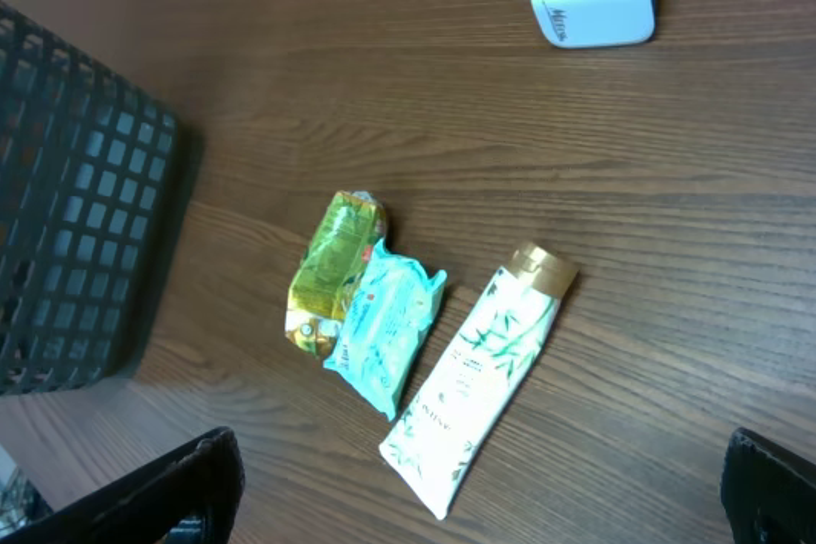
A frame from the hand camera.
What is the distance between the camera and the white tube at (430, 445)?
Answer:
It's 0.364 m away.
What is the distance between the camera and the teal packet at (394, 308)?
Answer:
It's 0.408 m away.
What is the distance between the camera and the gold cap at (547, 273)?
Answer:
It's 0.334 m away.
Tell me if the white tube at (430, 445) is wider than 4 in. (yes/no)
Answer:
no
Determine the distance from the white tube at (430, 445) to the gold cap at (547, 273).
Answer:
The distance is about 0.153 m.
